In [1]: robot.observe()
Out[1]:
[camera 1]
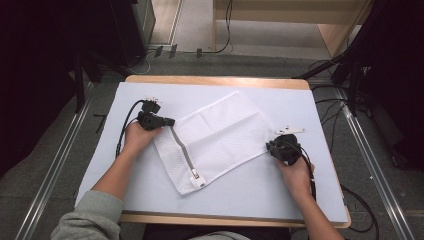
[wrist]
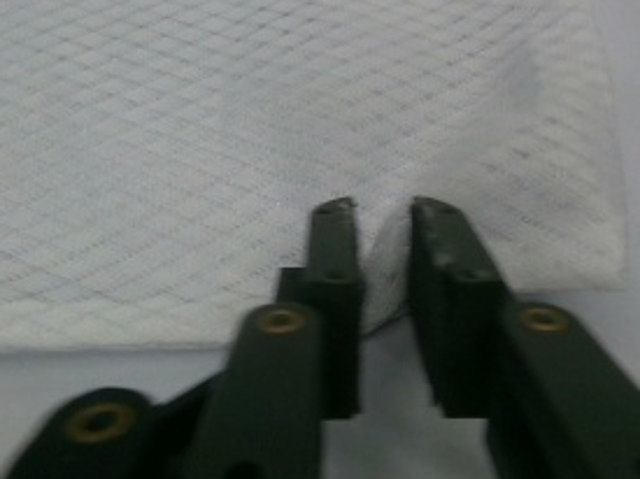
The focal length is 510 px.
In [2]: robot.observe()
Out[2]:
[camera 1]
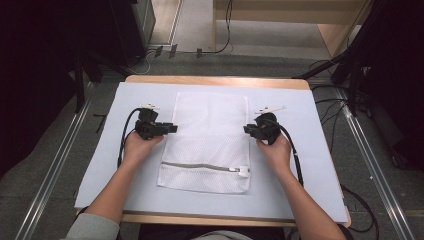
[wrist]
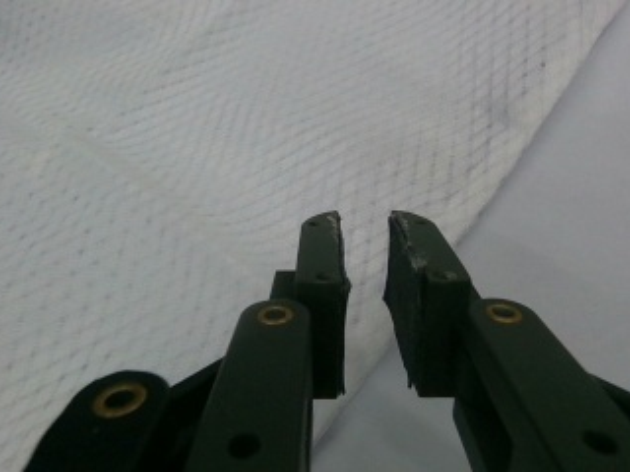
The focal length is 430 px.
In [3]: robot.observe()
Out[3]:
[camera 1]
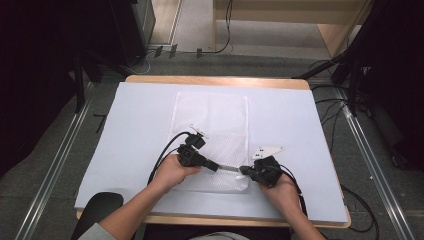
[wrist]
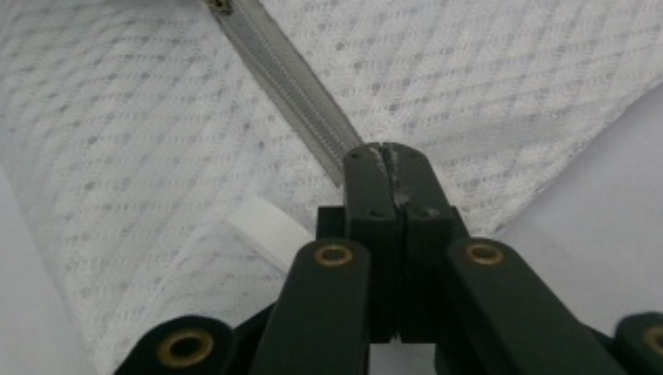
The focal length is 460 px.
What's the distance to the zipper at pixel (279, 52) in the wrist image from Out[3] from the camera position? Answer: 12.6 centimetres
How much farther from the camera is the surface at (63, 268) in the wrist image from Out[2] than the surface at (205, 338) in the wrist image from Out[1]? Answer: 6.2 centimetres
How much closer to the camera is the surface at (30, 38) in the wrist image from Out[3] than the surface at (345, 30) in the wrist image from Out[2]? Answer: 4.9 centimetres
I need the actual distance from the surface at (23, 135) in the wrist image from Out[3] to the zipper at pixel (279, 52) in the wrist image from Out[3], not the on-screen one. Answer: 7.6 centimetres
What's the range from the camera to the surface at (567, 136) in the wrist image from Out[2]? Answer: 14.6 centimetres
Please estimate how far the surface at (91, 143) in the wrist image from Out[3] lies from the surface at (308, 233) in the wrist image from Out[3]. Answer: 7.4 centimetres
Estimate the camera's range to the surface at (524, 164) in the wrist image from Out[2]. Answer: 14.5 centimetres
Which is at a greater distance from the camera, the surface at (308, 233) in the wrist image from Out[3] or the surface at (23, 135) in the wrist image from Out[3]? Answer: the surface at (23, 135) in the wrist image from Out[3]
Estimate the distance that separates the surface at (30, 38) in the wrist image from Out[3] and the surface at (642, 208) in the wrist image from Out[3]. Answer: 17.6 centimetres
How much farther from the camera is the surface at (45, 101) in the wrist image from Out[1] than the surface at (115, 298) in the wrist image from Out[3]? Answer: 3.9 centimetres
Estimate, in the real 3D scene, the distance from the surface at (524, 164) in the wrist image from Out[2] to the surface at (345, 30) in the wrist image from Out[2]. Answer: 10.1 centimetres
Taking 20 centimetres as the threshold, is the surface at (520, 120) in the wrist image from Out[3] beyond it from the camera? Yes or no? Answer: no
